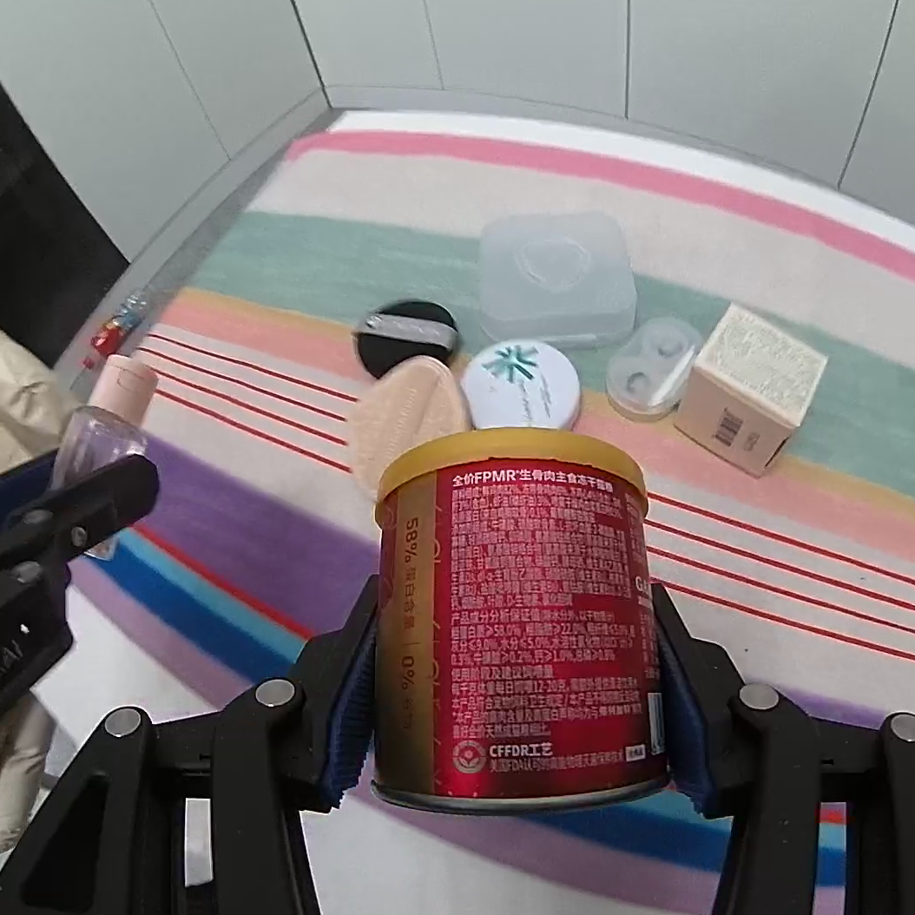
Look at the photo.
Between the cloth at (844, 574) and the red can, the one more in the foreground is the red can.
In this image, the depth of the cardboard box at (752, 382) is roughly 0.198 m.
Measured across, the red can comes to 0.047 m.
The real-world distance between the red can at (516, 695) and the cardboard box at (752, 382) is approximately 0.171 m.
